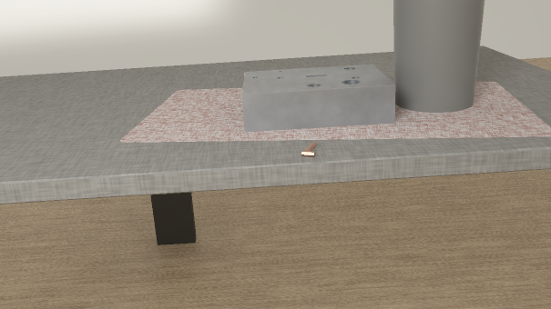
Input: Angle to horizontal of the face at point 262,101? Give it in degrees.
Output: 90 degrees
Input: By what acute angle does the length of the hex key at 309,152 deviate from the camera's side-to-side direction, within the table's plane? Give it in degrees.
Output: 68 degrees
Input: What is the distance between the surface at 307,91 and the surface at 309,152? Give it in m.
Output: 0.13 metres
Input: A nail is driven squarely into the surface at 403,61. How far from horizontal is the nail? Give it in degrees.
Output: 2 degrees
